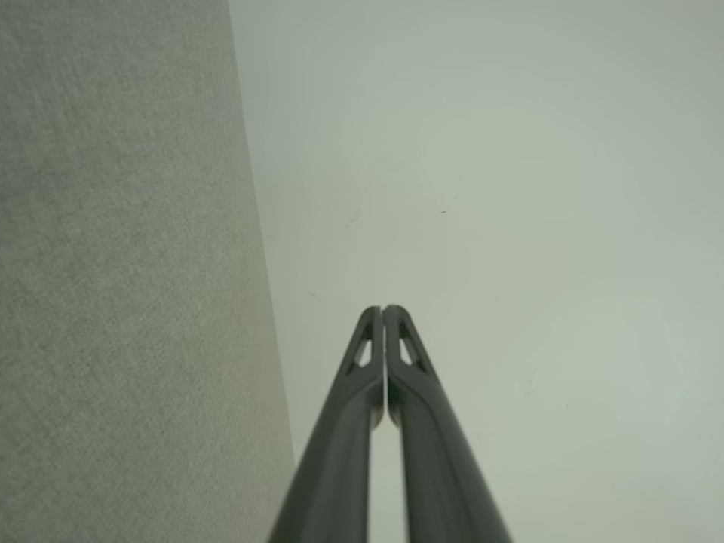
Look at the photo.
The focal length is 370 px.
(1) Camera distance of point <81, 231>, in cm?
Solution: Approximately 15.2 centimeters
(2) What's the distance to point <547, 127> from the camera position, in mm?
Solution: Approximately 598 millimeters
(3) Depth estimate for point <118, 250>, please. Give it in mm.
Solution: Approximately 173 millimeters
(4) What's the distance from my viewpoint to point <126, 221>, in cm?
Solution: Approximately 17.8 centimeters
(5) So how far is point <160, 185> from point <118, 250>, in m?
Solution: Approximately 0.050 meters
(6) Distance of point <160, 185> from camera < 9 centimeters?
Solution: Nope
